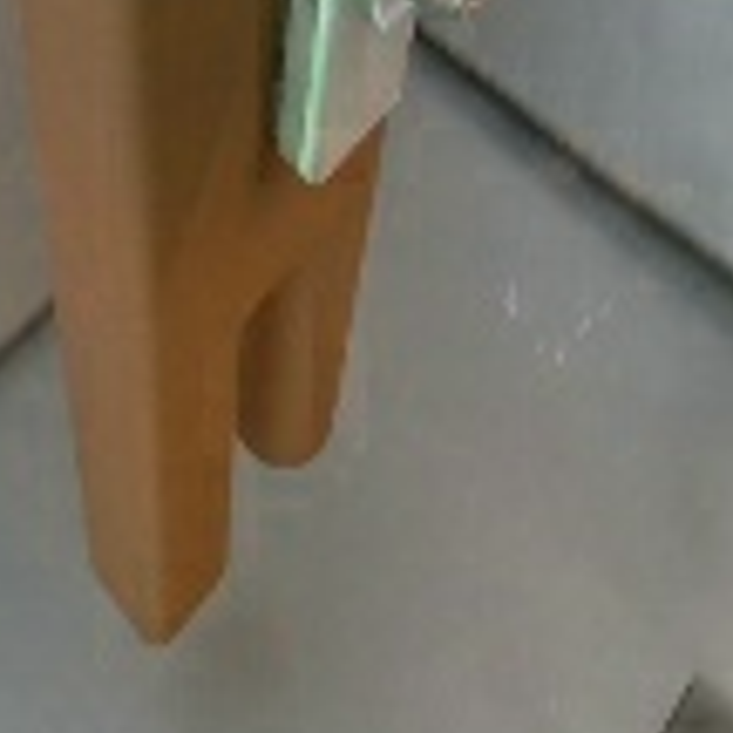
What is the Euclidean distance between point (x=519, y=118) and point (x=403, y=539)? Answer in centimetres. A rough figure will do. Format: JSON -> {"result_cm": 14}
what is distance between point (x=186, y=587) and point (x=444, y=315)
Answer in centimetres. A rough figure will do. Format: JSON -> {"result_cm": 17}
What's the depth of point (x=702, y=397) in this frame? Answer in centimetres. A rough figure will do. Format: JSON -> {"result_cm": 37}
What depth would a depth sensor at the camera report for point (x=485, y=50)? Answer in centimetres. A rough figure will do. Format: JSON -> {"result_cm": 41}
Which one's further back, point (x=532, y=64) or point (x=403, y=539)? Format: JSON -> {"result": "point (x=532, y=64)"}
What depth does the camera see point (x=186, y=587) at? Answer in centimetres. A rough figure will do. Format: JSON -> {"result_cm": 22}
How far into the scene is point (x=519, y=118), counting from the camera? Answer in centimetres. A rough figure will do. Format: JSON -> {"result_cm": 42}
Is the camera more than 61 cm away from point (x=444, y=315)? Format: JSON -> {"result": false}
